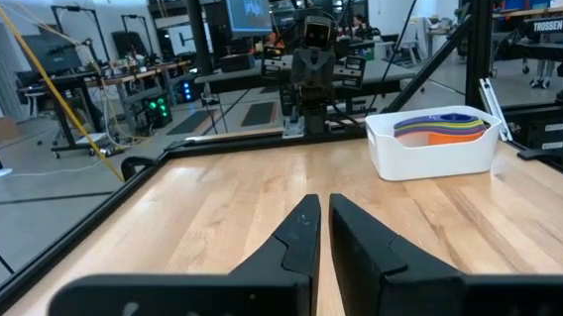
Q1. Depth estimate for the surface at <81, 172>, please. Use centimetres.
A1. Approximately 357.5 centimetres.

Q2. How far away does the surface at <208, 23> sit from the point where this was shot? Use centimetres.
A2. It's 118.3 centimetres away.

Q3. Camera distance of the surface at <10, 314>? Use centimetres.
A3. It's about 35.9 centimetres away.

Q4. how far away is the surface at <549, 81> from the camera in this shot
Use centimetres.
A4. 386.5 centimetres, roughly.

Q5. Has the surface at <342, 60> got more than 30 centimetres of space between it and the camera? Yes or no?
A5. yes

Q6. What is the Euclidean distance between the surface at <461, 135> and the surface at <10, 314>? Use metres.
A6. They're about 0.645 metres apart.

